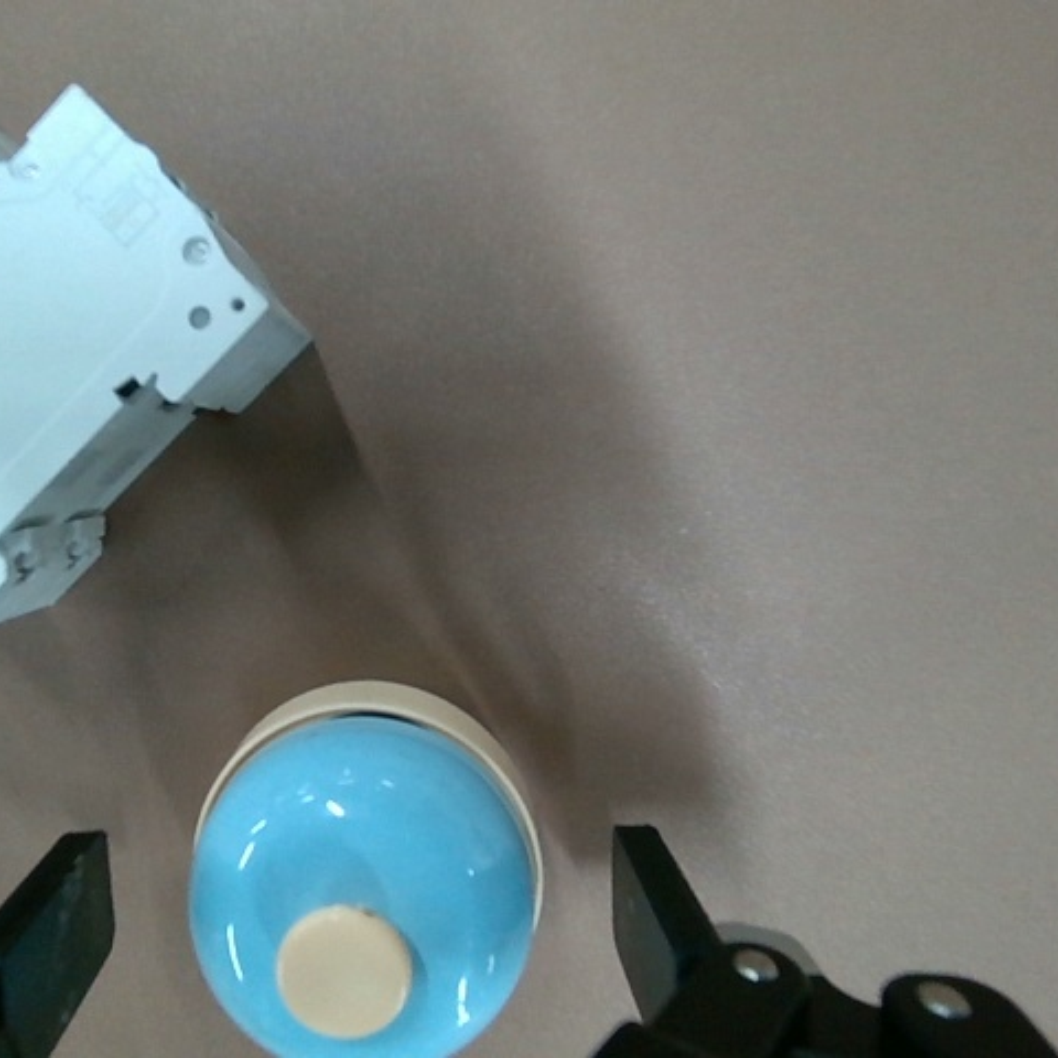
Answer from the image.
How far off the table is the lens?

6.2 inches.

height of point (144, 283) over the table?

1.4 inches.

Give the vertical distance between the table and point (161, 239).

1.4 inches.

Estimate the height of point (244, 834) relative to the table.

1.1 inches.

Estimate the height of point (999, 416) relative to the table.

0.0 inches.

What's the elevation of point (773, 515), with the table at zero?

0.0 inches.

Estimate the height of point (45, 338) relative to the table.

1.4 inches.

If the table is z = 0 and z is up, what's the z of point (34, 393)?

1.4 inches.

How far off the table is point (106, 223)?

1.4 inches.

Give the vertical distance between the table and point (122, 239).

1.4 inches.

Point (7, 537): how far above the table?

1.2 inches.

